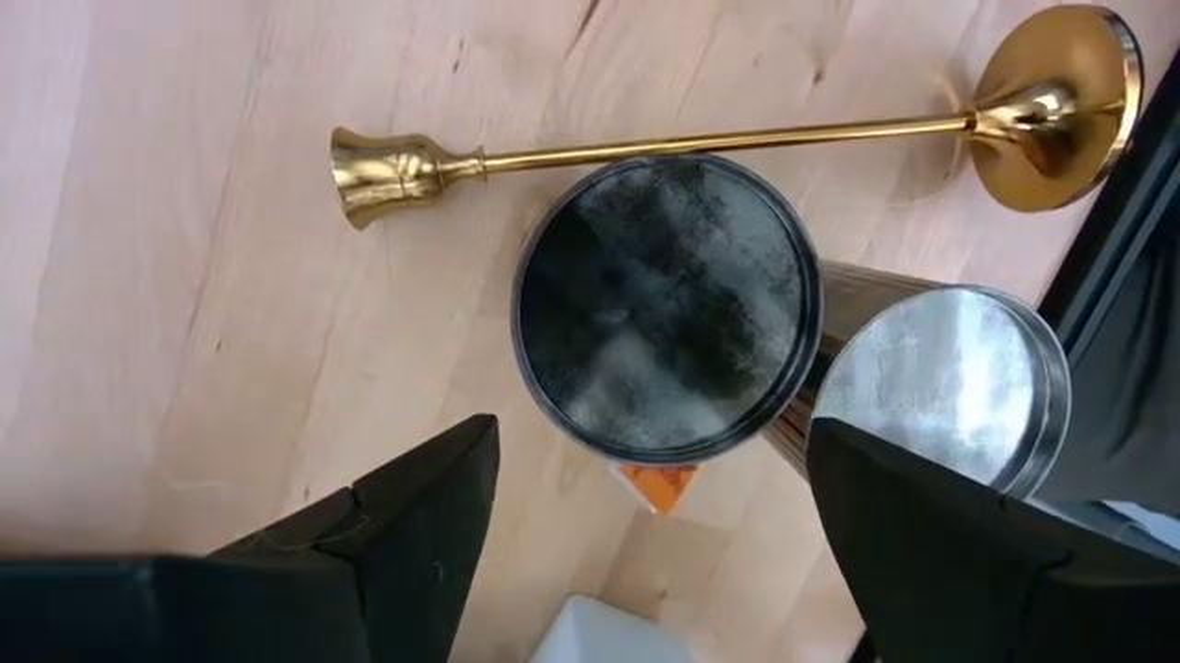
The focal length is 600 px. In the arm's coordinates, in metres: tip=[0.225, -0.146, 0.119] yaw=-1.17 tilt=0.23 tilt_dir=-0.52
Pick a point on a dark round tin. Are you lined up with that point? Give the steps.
Dark round tin: at (666, 306)
Where the gripper would land: (605, 379)
Gap right in the picture ≈ 0.015 m
Gap up in the picture ≈ 0.018 m
Picture right, in the arm's axes = (cos(yaw), sin(yaw)) = (cos(-1.17), sin(-1.17)) = (0.390, -0.921)
Picture up, in the arm's axes = (-sin(yaw), cos(yaw)) = (0.921, 0.390)
Move = gap right · picture right + gap up · picture up = 0.015 · (0.390, -0.921) + 0.018 · (0.921, 0.390) = (0.022, -0.007) m
Target = tip + move = (0.225, -0.146) + (0.022, -0.007) = (0.247, -0.153) m
Length of the move = √(0.022² + (-0.007)²) = 0.023 m
Lined up (within 0.02 m)? 0.023 ≥ 0.02, so no
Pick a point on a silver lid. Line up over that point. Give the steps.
Silver lid: at (937, 391)
Where the gripper would land: (605, 379)
Gap right in the picture ≈ 0.096 m
Gap up in the picture ≈ -0.009 m
Picture right, in the arm's axes = (cos(yaw), sin(yaw)) = (cos(-1.17), sin(-1.17)) = (0.390, -0.921)
Picture up, in the arm's axes = (-sin(yaw), cos(yaw)) = (0.921, 0.390)
Move = gap right · picture right + gap up · picture up = 0.096 · (0.390, -0.921) + (-0.009) · (0.921, 0.390) = (0.029, -0.092) m
Target = tip + move = (0.225, -0.146) + (0.029, -0.092) = (0.254, -0.238) m
Length of the move = √(0.029² + (-0.092)²) = 0.096 m
Already lined up (within 0.02 m)? 0.096 ≥ 0.02, so no
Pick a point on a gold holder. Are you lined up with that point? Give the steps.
Gold holder: at (718, 137)
Where the gripper would land: (605, 379)
Gap right in the picture ≈ 0.051 m
Gap up in the picture ≈ 0.066 m
Picture right, in the arm's axes = (cos(yaw), sin(yaw)) = (cos(-1.17), sin(-1.17)) = (0.390, -0.921)
Picture up, in the arm's axes = (-sin(yaw), cos(yaw)) = (0.921, 0.390)
Move = gap right · picture right + gap up · picture up = 0.051 · (0.390, -0.921) + 0.066 · (0.921, 0.390) = (0.081, -0.021) m
Target = tip + move = (0.225, -0.146) + (0.081, -0.021) = (0.306, -0.167) m
Length of the move = √(0.081² + (-0.021)²) = 0.084 m
Lined up (within 0.02 m)? 0.084 ≥ 0.02, so no
